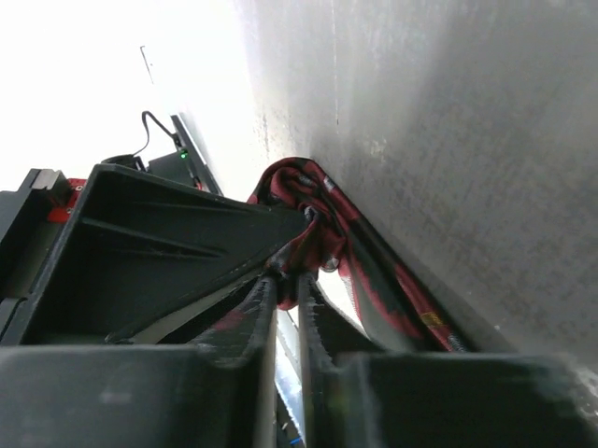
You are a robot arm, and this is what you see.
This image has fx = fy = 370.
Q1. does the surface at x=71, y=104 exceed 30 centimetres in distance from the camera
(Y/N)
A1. Y

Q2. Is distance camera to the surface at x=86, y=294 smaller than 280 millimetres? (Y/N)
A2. Y

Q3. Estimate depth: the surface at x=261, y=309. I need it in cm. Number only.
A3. 10.0

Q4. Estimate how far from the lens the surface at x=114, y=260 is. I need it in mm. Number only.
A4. 125

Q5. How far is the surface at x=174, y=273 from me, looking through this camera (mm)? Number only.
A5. 127

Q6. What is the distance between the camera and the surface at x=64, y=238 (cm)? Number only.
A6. 11.3

